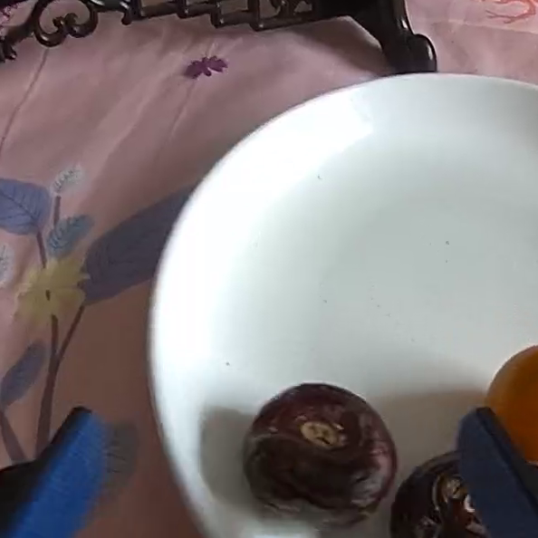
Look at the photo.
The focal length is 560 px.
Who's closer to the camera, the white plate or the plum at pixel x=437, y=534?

The plum

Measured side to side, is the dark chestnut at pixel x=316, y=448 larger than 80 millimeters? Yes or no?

No

